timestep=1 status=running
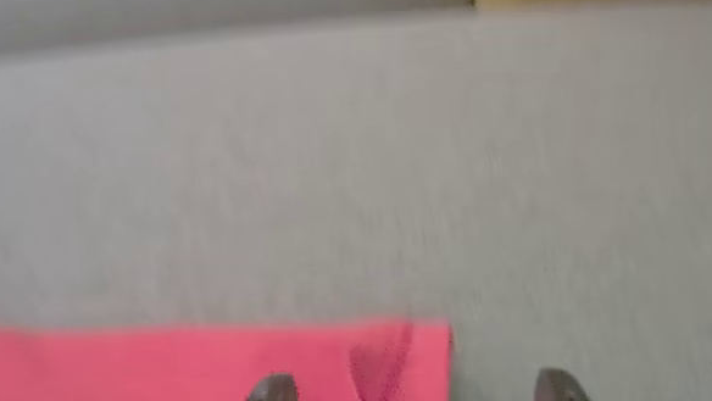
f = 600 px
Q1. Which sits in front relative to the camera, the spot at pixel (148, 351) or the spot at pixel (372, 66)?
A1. The spot at pixel (148, 351).

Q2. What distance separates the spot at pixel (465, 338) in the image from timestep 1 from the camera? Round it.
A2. 22 cm.

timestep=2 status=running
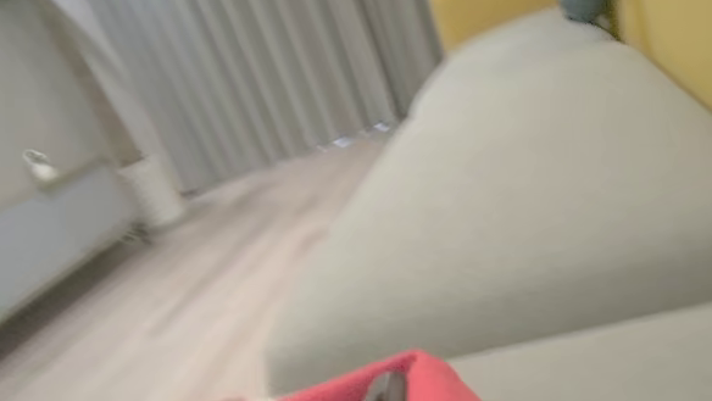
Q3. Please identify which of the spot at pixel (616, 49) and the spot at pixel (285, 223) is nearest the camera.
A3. The spot at pixel (616, 49).

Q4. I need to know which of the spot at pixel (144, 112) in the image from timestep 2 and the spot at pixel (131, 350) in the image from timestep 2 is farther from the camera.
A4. The spot at pixel (144, 112) in the image from timestep 2.

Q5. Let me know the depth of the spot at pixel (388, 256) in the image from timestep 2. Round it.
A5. 67 cm.

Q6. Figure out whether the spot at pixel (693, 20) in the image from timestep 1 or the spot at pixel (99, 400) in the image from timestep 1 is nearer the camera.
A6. The spot at pixel (99, 400) in the image from timestep 1.

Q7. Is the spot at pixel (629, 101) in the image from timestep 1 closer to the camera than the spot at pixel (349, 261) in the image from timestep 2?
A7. Yes.

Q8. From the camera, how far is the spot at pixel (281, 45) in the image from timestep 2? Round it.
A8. 388 cm.

